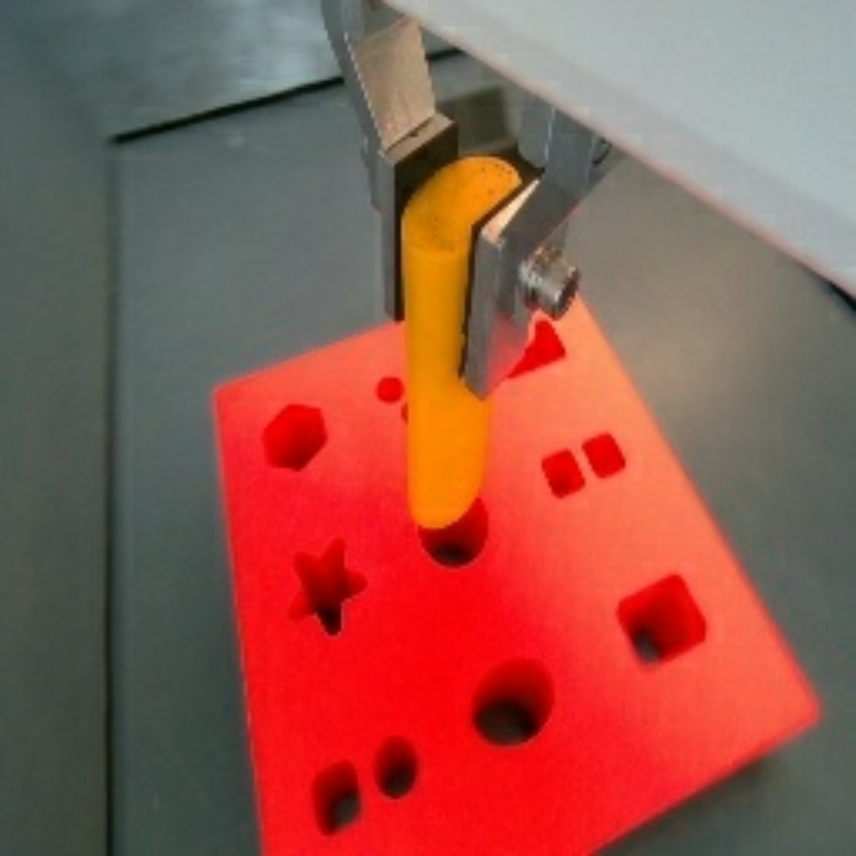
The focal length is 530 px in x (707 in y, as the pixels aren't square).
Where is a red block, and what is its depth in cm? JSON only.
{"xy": [560, 667], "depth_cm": 22.8}
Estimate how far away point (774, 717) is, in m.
0.22
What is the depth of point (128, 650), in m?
0.28
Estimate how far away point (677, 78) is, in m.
0.06
